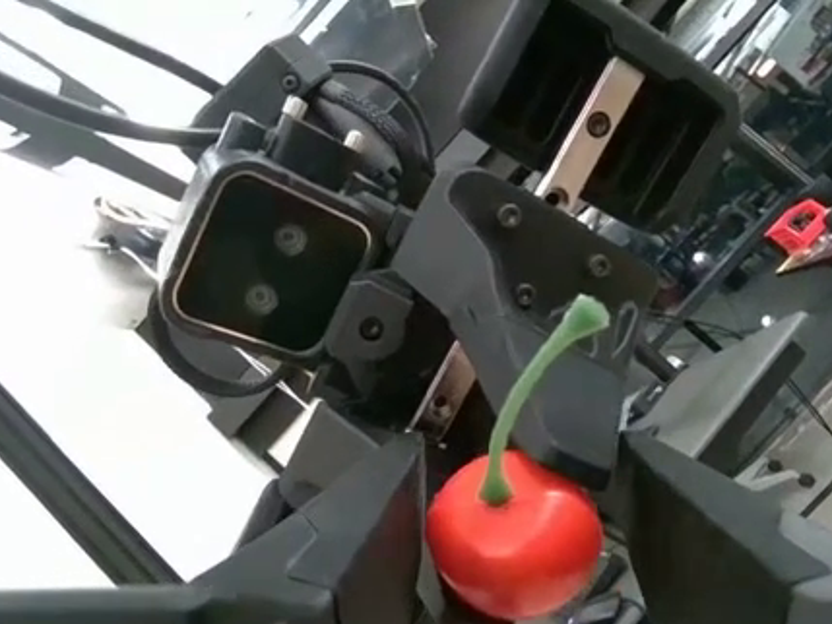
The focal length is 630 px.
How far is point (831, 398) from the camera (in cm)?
330.5
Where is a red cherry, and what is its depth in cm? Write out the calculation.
Location: (516, 551)
Edge pixels: (436, 495), (587, 582)
Apparent span = sqrt((587 - 436)^2 + (582 - 495)^2) = 174 px
Physical span ≈ 2.5 cm
Depth = focal length * physical span / apparent span = 630 * 2.5 / 174 = 9.1 cm
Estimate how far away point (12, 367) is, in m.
2.840
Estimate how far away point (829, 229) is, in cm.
224.4
